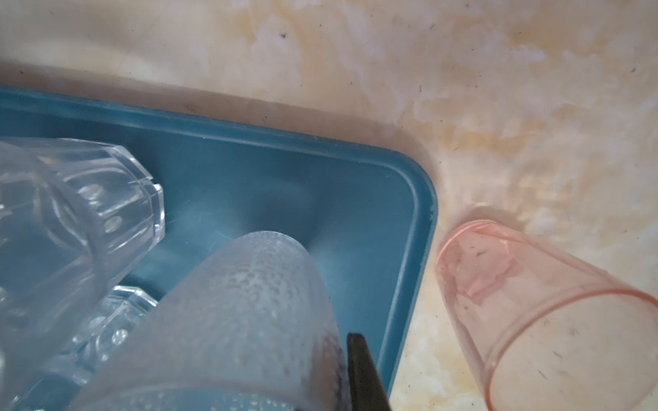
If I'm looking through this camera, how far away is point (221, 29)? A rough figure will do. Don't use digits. five inches
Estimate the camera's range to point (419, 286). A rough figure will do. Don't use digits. seven inches
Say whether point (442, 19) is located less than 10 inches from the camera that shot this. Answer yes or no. yes
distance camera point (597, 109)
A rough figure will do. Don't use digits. six inches
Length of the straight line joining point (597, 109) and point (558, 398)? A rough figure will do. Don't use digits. six inches
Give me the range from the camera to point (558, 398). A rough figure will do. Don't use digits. five inches
